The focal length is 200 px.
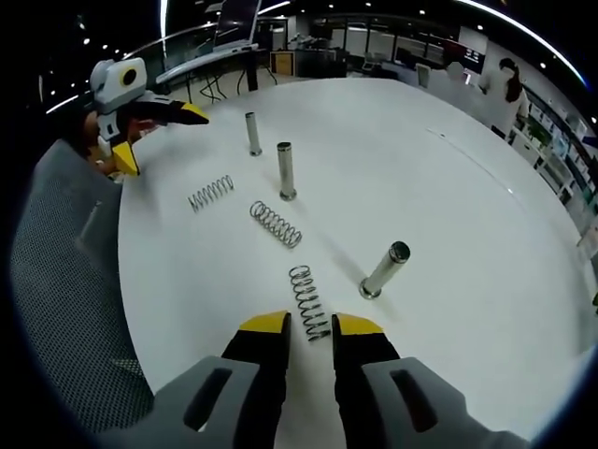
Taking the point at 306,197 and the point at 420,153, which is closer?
the point at 306,197

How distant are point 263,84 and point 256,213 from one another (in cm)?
424.3

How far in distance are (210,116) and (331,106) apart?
0.275 metres

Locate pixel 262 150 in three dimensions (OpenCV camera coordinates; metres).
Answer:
(-0.061, -0.107, 0.253)

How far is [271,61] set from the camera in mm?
3785

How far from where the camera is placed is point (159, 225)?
17.5cm

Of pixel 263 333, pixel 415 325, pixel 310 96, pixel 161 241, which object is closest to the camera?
pixel 263 333

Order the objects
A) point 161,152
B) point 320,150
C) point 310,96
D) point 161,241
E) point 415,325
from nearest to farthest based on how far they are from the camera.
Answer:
point 415,325 < point 161,241 < point 320,150 < point 161,152 < point 310,96

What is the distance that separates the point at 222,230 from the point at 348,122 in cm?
28.9

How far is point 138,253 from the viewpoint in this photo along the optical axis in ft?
0.499

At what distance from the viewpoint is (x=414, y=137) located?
0.985 feet

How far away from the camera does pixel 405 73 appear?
9.472ft

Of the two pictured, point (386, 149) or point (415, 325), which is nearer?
point (415, 325)

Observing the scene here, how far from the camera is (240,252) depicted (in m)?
0.158

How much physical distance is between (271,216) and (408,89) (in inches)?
36.66

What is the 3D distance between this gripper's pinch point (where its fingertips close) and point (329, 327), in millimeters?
13

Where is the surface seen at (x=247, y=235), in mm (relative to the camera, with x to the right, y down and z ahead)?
(-52, 6, 169)

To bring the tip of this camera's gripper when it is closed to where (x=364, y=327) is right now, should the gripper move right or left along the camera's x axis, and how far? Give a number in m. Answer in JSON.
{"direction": "right", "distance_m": 0.024}

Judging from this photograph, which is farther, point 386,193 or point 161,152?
point 161,152

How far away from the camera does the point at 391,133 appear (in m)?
0.301

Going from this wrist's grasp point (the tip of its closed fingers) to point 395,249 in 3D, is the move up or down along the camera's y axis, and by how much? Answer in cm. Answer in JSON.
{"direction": "up", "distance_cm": 5.1}

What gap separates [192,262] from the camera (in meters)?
0.151

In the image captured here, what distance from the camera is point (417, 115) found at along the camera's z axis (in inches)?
15.61

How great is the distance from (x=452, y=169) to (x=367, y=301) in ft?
0.880

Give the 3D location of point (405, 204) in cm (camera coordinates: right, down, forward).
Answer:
(10.6, -2.5, 19.3)

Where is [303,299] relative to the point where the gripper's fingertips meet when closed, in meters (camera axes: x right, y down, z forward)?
(-0.006, -0.011, 0.010)

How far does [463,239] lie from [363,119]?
0.287m
